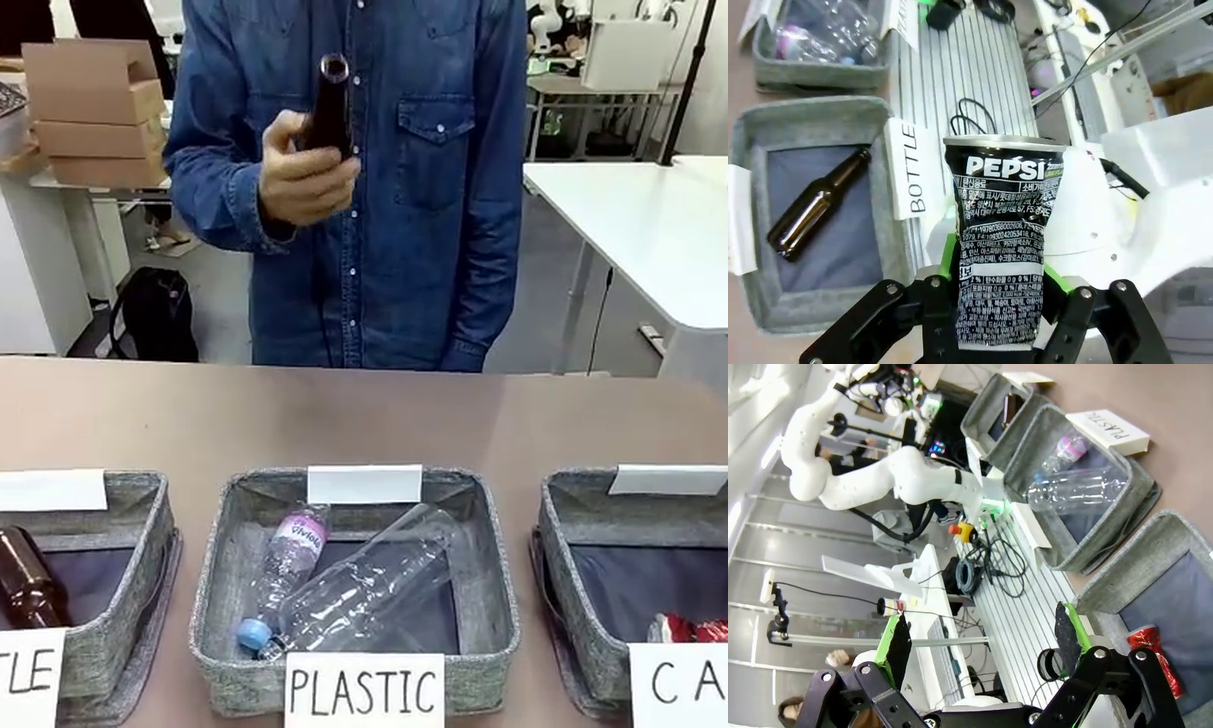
### need distance the red can at (1145, 637) to the point at (1091, 626)
Approximately 10.3 centimetres.

### closer one? the point at (1091, 626) / the point at (941, 388)
I'd say the point at (1091, 626).

### How far from the camera would you say the red can at (1145, 637) is?
I'd estimate 32.6 centimetres.

